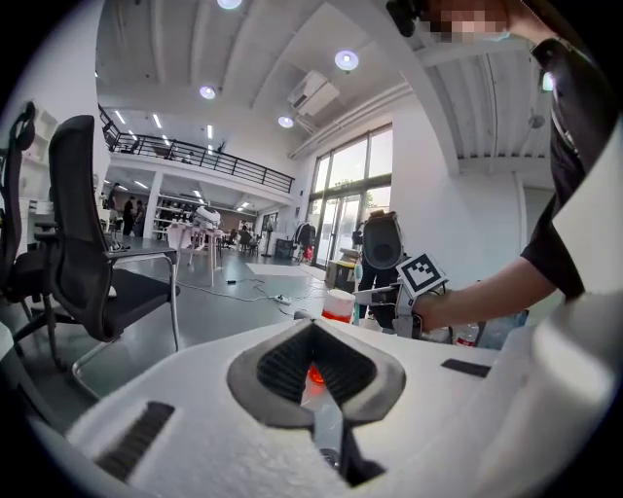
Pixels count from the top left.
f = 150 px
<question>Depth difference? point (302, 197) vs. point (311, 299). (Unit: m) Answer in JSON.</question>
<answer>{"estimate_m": 3.58}</answer>
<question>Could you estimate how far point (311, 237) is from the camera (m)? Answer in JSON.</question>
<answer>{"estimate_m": 4.69}</answer>
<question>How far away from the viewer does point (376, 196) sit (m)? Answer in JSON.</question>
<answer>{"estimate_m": 3.44}</answer>
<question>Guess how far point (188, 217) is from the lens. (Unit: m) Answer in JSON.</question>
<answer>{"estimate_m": 4.58}</answer>
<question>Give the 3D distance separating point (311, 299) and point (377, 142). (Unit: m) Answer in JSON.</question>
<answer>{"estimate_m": 4.45}</answer>
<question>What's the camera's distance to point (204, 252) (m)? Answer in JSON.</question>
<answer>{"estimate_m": 1.69}</answer>
